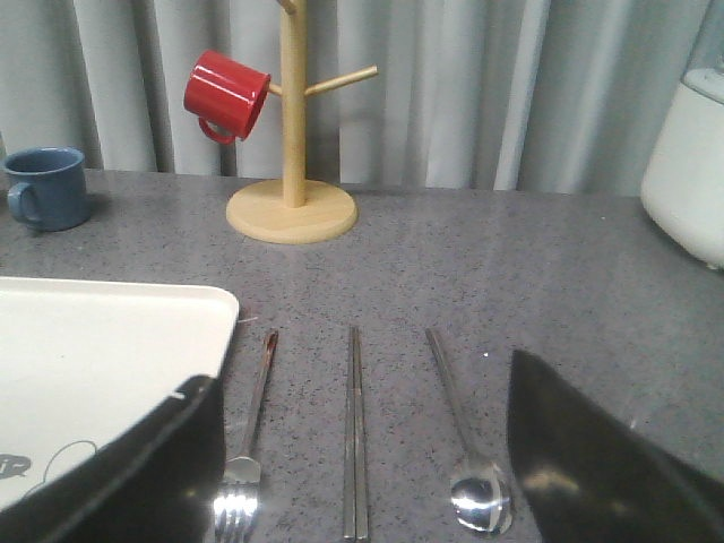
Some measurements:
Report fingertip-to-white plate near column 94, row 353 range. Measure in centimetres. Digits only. 37
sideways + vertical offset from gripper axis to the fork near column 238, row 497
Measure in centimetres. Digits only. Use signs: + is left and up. 7, -17
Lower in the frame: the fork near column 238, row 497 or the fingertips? the fork near column 238, row 497
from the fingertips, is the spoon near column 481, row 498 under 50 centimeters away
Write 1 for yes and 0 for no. 1
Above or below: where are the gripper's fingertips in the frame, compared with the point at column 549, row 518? above
